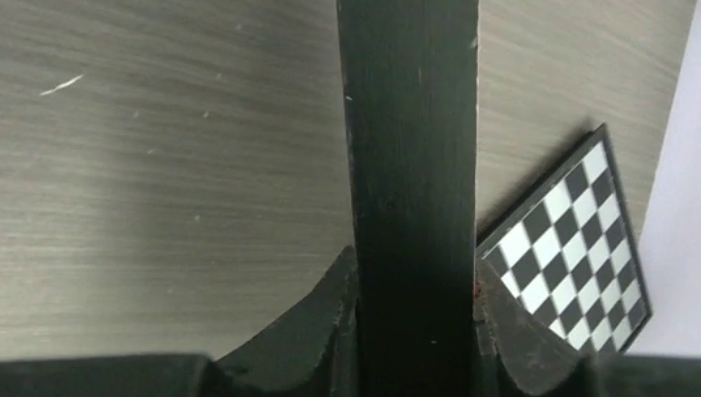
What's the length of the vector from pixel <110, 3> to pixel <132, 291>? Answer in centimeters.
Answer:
18.1cm
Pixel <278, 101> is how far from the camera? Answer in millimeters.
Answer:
419mm
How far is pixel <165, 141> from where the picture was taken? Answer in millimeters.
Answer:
385mm
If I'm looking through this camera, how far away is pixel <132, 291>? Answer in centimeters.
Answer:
39.3cm
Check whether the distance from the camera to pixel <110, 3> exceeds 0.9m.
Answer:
no
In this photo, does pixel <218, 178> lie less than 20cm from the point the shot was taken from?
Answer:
no
